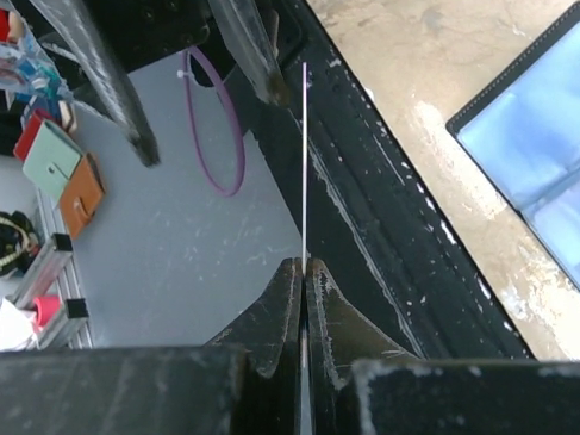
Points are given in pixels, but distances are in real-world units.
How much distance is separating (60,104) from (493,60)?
0.640 m

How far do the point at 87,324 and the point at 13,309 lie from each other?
220mm

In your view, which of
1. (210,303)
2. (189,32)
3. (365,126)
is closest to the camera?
(189,32)

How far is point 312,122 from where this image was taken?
1.286ft

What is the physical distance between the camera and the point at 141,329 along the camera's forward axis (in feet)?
1.845

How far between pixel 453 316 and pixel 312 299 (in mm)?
227

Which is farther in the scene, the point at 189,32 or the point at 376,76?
the point at 376,76

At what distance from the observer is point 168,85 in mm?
546

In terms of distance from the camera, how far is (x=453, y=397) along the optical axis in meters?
0.031

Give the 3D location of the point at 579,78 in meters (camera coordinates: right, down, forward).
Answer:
(0.162, -0.078, 0.252)

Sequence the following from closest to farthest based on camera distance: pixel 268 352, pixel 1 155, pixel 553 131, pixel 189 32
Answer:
pixel 268 352, pixel 189 32, pixel 553 131, pixel 1 155

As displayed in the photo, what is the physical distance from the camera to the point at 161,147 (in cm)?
54.9

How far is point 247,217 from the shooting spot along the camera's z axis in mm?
441

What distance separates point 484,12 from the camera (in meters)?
0.296

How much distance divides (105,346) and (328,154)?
1.400 ft

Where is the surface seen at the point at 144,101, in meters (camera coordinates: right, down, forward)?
(-0.178, -0.142, 0.581)

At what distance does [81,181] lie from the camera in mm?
663

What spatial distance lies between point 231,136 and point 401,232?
8.28 inches

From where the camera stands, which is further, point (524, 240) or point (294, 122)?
point (294, 122)

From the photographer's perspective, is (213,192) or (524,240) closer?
(524,240)

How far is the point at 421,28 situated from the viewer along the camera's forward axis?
12.90 inches

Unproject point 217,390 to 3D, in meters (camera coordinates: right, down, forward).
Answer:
(-0.005, 0.012, 0.033)

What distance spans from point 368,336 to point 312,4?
1.241 feet
